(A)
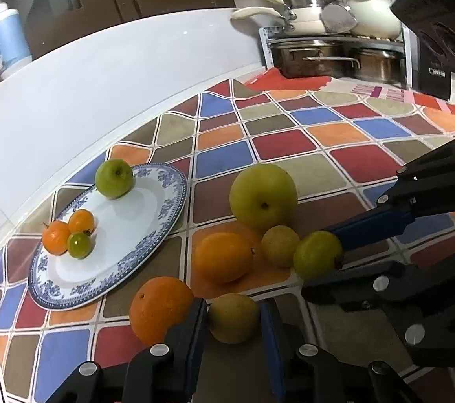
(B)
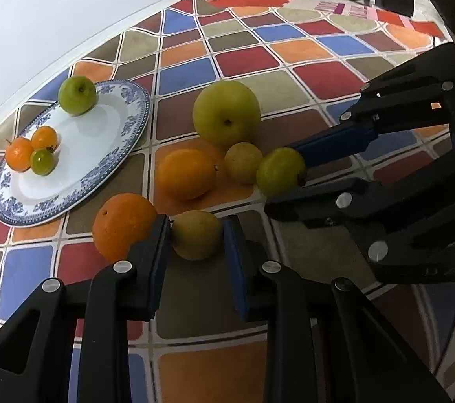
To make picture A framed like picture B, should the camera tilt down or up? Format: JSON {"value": "down"}
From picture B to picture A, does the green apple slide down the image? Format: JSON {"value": "yes"}
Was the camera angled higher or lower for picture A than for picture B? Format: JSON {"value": "higher"}
